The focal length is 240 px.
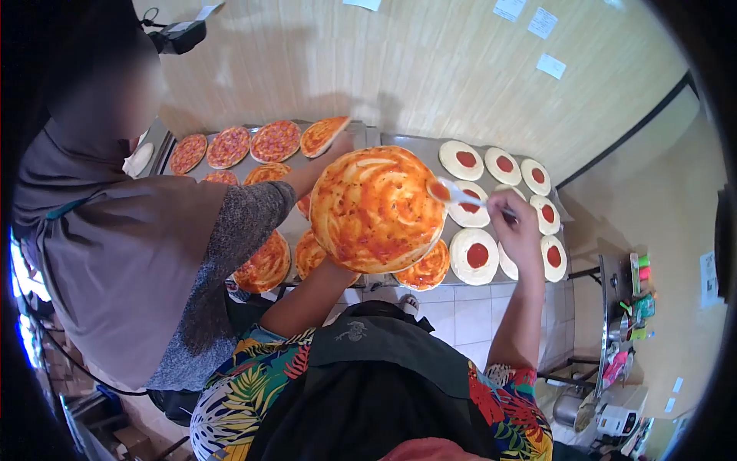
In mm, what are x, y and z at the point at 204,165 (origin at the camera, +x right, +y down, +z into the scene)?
(-662, -301, 715)

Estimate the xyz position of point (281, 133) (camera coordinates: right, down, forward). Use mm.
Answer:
(-343, -407, 764)

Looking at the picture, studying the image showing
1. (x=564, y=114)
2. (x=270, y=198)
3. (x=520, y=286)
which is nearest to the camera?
(x=520, y=286)

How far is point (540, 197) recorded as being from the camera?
2.913ft

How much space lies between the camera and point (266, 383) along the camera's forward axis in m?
0.188

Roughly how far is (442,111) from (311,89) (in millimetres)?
497

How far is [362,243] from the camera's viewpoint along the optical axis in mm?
341

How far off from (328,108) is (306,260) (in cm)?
57.2

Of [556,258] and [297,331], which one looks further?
[556,258]

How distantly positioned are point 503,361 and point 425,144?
88.7cm

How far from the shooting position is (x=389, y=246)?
1.120ft

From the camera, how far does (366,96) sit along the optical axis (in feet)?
2.398

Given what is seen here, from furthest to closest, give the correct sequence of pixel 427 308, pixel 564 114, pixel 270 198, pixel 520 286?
pixel 427 308, pixel 564 114, pixel 270 198, pixel 520 286

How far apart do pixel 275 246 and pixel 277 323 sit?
362 millimetres

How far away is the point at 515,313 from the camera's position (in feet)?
1.048

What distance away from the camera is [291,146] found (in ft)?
2.456

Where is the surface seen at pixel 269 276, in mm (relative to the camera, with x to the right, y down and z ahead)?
(-293, 96, 615)

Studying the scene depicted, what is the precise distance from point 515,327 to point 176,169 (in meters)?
1.175

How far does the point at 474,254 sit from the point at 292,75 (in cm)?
87.2

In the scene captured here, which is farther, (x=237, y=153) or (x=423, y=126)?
(x=423, y=126)

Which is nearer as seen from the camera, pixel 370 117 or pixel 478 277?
pixel 478 277

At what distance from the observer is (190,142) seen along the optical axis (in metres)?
0.712

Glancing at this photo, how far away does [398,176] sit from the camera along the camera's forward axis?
1.103 ft
